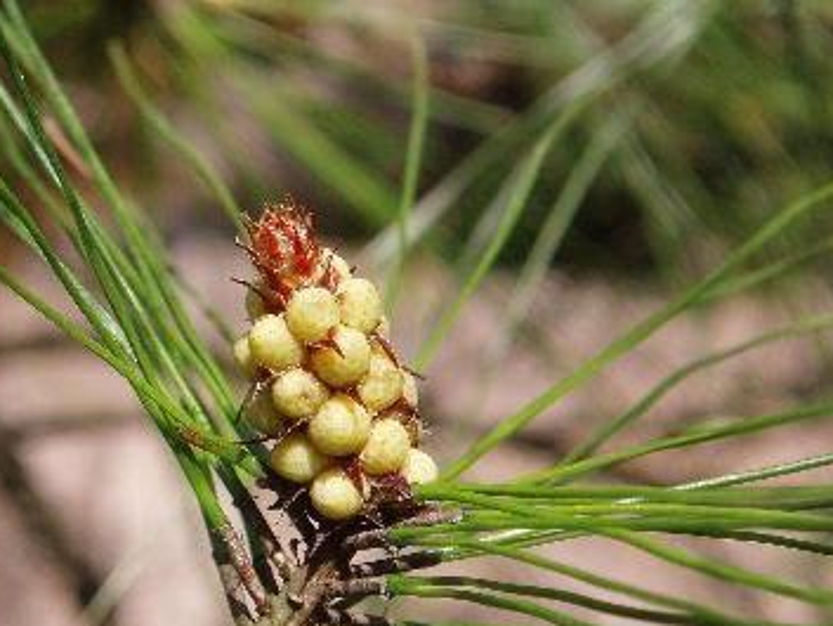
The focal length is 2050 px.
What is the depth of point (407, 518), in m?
0.239
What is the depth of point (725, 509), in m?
0.218
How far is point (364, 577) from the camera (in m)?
0.238
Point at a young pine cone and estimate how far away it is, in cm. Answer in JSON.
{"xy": [326, 374], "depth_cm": 22.7}
